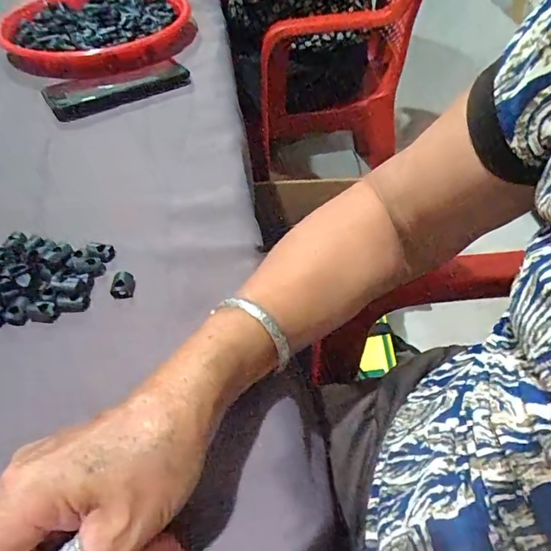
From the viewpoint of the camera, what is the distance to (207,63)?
1.955ft

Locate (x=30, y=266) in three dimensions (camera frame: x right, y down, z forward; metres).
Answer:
(-0.184, -0.007, 0.360)

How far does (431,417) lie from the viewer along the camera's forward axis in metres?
0.295

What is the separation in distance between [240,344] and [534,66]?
0.650ft

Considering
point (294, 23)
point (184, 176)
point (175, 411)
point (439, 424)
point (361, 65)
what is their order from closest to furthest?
point (175, 411) < point (439, 424) < point (184, 176) < point (294, 23) < point (361, 65)

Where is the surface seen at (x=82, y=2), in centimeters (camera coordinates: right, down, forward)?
(-28.0, -39.6, 70.9)

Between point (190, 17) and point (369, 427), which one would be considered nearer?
point (369, 427)

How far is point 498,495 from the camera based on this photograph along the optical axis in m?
0.219

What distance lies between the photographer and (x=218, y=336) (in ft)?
0.806

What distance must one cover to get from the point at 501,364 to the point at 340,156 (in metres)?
1.299

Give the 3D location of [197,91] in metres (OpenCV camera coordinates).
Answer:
(-0.090, -0.213, 0.561)

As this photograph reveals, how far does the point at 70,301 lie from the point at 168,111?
28.0 centimetres

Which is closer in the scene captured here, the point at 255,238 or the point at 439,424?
the point at 439,424

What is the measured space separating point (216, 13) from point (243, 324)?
62.7 centimetres

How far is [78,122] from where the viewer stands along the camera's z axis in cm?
52.4

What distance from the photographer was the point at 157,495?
0.197m

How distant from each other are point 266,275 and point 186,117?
11.84 inches

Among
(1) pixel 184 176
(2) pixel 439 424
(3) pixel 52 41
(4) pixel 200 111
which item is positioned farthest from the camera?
(3) pixel 52 41

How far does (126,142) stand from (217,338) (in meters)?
0.325

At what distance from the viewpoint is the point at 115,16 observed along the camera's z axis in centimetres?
66.0

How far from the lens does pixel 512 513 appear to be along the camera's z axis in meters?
0.210

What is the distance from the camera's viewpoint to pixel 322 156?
1.464 meters

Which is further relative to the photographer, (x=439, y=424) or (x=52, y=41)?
(x=52, y=41)
